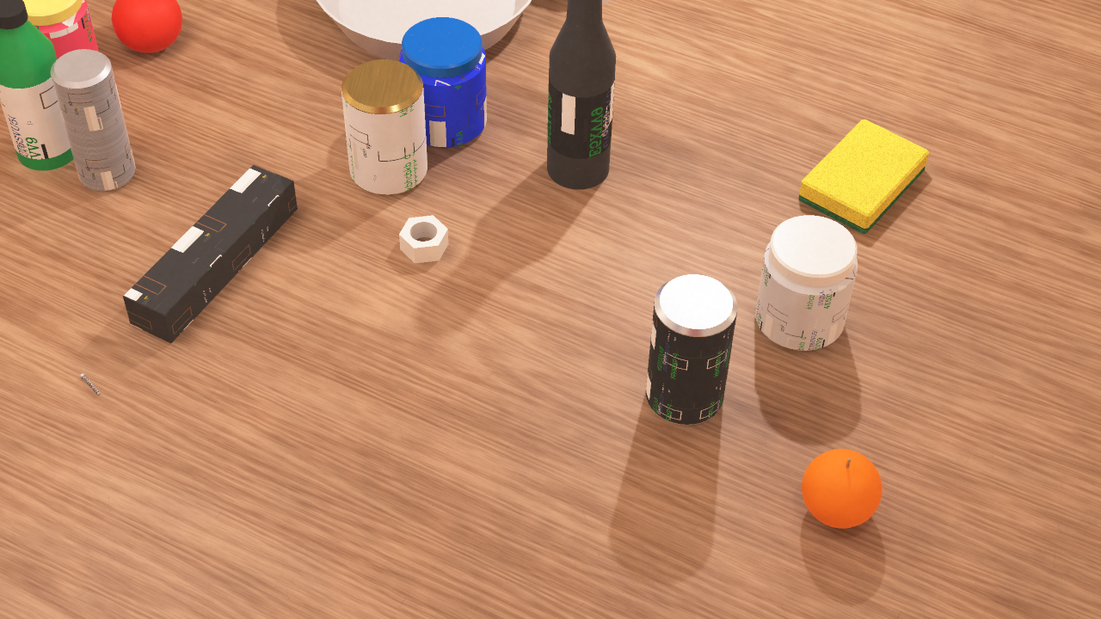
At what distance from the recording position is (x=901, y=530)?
1.308 meters

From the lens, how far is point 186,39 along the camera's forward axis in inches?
66.64

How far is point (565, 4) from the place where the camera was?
1742mm

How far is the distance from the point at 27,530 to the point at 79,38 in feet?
1.701

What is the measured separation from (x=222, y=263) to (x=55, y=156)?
0.232 metres

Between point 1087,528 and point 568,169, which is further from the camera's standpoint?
point 568,169

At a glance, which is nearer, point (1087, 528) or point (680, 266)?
point (1087, 528)

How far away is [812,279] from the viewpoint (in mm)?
1359

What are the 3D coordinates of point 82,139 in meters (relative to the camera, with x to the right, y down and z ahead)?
(-0.425, -0.154, 1.491)

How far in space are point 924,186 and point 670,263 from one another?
268 mm

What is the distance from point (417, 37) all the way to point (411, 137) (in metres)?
0.106

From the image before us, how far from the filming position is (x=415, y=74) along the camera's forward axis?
1496 millimetres

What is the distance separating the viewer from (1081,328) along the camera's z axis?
4.764 ft

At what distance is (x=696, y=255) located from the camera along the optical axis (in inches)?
59.17

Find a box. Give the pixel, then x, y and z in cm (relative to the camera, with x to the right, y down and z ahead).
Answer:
(211, 254), at (-29.8, -4.9, 144.2)

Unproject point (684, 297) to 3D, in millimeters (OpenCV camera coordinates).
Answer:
(106, -10, 1305)

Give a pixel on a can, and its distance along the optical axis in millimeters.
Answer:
(384, 126), 1478 millimeters

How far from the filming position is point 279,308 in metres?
1.452
